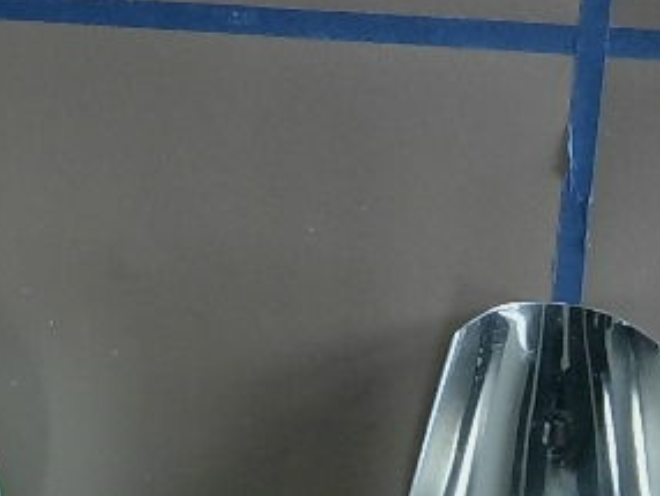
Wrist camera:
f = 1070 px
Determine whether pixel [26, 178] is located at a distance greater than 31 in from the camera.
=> No
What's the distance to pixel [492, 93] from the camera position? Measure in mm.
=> 365 mm
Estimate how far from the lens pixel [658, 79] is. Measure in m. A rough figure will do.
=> 0.36 m
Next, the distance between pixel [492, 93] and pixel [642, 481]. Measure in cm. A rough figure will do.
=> 14 cm
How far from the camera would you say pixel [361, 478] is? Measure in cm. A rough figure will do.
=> 37 cm
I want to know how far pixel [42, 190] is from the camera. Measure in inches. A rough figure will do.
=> 15 in
